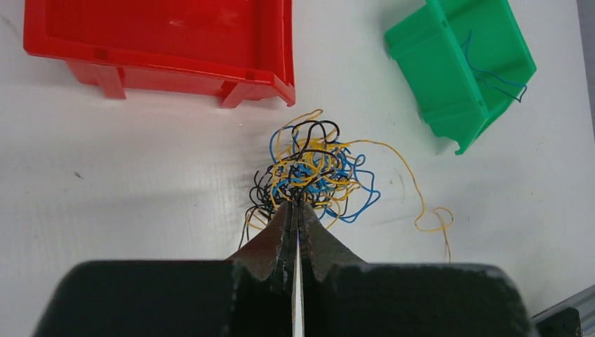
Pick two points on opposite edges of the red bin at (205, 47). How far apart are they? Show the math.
Real size ≈ 18.3 cm
Opposite edges: (29, 53), (292, 53)
Size in the image = 292 - 29 = 263 px
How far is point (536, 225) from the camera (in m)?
0.484
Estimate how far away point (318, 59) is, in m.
0.328
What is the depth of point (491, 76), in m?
0.395
